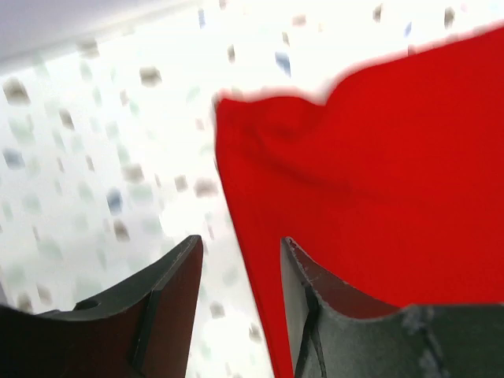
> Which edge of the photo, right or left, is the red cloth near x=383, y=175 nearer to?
right
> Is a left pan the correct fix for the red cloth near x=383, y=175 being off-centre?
no
